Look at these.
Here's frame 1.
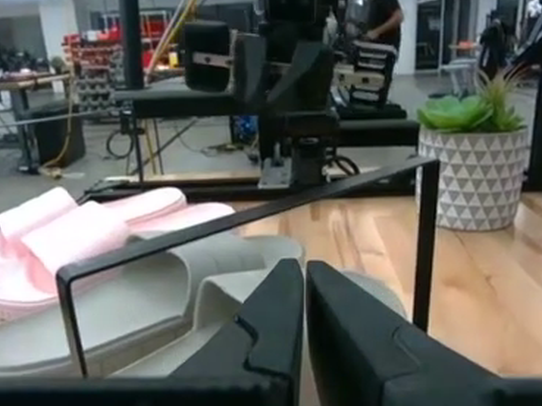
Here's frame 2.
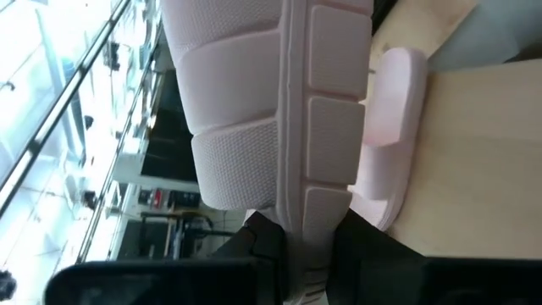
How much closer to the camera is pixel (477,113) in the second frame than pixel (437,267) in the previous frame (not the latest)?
37.9 centimeters
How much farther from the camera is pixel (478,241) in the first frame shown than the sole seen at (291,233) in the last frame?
65.2 centimeters
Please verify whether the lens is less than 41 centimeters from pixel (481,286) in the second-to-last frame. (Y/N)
N
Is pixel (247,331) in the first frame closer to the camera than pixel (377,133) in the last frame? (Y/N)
Y
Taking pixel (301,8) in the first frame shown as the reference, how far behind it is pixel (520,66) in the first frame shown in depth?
48.6 centimeters
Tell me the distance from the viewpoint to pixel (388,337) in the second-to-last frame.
6.9 centimeters
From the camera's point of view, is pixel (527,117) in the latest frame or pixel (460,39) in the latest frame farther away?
pixel (460,39) in the latest frame
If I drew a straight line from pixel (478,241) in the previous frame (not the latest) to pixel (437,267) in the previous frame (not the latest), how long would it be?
11.3 centimeters
